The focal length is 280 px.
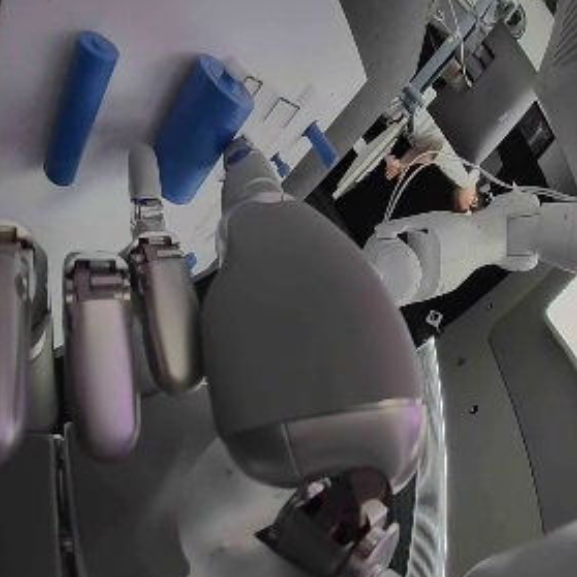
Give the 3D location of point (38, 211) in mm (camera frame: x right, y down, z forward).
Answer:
(-118, -25, 93)

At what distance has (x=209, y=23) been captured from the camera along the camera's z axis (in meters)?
0.090

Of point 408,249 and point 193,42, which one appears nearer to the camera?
point 193,42

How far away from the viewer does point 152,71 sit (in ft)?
0.288

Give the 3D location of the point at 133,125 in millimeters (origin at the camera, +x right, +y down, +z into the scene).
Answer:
(-69, -60, 103)

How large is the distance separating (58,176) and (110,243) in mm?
103

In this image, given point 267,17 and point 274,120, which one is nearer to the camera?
point 267,17

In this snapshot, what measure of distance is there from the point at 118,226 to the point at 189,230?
0.108 meters

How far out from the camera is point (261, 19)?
0.110m

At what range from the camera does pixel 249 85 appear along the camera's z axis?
0.418 feet

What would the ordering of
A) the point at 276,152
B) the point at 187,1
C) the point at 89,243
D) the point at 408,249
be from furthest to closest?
the point at 408,249 > the point at 276,152 > the point at 89,243 > the point at 187,1

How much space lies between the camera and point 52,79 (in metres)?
0.055

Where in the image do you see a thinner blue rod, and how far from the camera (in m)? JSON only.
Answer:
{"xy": [81, 106], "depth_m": 0.060}

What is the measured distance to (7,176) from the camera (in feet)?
0.213

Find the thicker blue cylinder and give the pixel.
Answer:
[197,125]

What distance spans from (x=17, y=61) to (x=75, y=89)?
0.021m

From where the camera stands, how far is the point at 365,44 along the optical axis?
239 mm

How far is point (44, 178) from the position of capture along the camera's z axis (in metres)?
0.082

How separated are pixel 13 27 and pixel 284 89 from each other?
0.176 m
